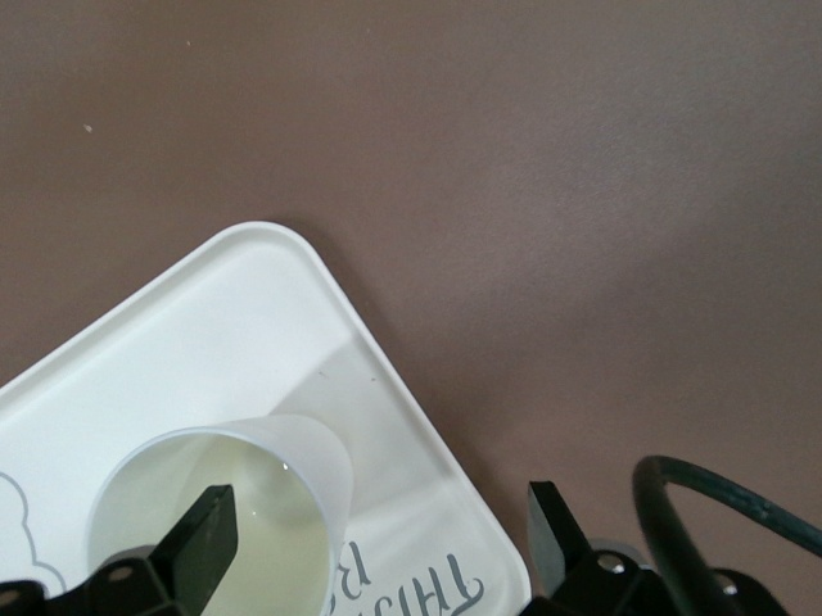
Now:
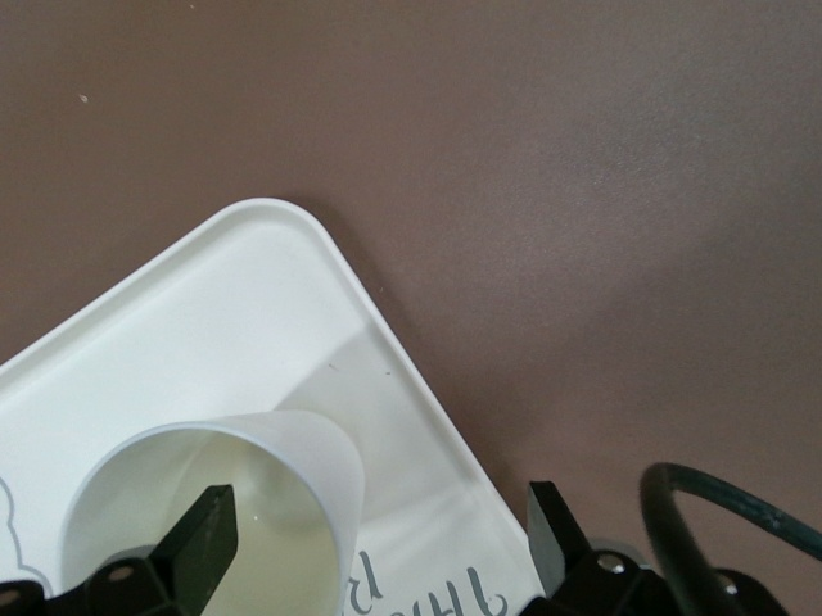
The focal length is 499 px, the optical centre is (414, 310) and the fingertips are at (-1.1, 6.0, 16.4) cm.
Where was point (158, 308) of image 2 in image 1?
[162, 322]
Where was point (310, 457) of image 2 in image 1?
[303, 457]
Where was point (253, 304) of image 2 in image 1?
[249, 318]
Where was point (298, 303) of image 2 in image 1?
[290, 317]
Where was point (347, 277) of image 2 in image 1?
[335, 293]
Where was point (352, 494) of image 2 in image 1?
[342, 490]
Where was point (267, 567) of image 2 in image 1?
[266, 559]
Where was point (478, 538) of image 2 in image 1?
[458, 528]
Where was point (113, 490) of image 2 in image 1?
[131, 490]
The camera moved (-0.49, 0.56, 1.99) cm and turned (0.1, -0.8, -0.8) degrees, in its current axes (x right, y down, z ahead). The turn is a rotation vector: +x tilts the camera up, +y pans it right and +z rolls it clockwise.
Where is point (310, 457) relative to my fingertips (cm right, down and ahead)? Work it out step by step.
In image 1: (303, 457)
Lens distortion: small
Corrected for the turn = (303, 457) rotated by (-0.1, 0.8, 0.8) degrees = (308, 456)
Parallax in x = 308 − 310 = -2 px, too small to triangulate
Depth ≈ 15.9 cm
Right of the camera = (x − centre x) × depth ÷ focal length = (310 − 414) × 15.9 ÷ 499 = -3.3 cm
Down from the camera = (y − centre y) × depth ÷ focal length = (457 − 310) × 15.9 ÷ 499 = 4.7 cm
From the fingertips = (right, down, depth) − fingertips = (-3.3, 4.7, 15.9) − (-1.1, 6.0, 16.4) = (-2.2, -1.3, -0.5) cm
Between the fingers? maybe
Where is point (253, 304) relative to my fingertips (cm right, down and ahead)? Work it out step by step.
In image 1: (249, 318)
Lens distortion: small
Corrected for the turn = (249, 318) rotated by (-0.1, 0.8, 0.8) degrees = (257, 317)
Parallax in y = 317 − 304 = 13 px
Pixels from centre = 317 − 310 = 7 px
Depth = (focal length × move down − pixels from centre × move ahead) ÷ parallax = (499 × 0.56 − 7 × 1.99) ÷ 13 = (279.44 − 13.93) ÷ 13 = 265.51 ÷ 13 = 20.4 cm
Right of the camera = (x − centre x) × depth ÷ focal length = (253 − 414) × 20.4 ÷ 499 = -6.6 cm
Down from the camera = (y − centre y) × depth ÷ focal length = (304 − 310) × 20.4 ÷ 499 = -0.2 cm
From the fingertips = (right, down, depth) − fingertips = (-6.6, -0.2, 20.4) − (-1.1, 6.0, 16.4) = (-5.5, -6.2, 4.0) cm
Between the fingers? no
